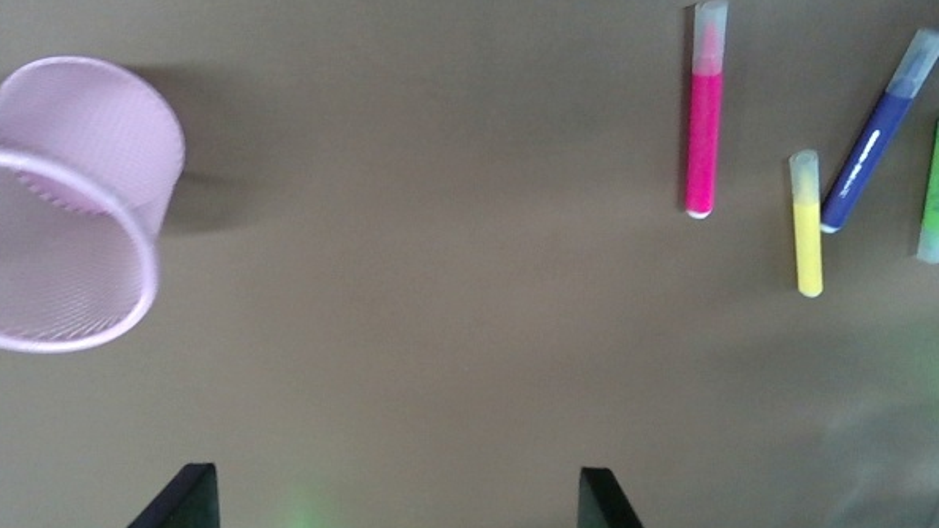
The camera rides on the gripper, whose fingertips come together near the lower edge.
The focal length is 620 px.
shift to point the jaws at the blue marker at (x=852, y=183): 27.2 centimetres right / 9.9 centimetres up
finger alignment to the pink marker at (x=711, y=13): 14.8 centimetres right / 17.9 centimetres up
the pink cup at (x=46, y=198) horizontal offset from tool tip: 18.2 centimetres left
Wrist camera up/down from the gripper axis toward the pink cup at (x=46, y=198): up
